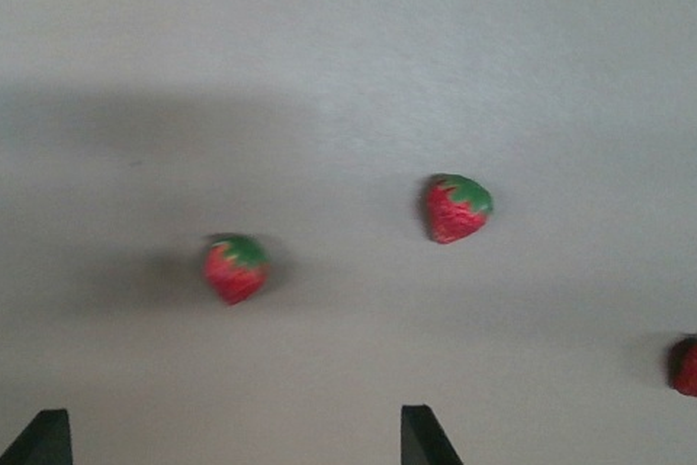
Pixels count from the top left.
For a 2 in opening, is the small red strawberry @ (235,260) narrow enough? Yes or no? Yes.
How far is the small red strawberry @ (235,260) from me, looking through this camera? Approximately 11.1 in.
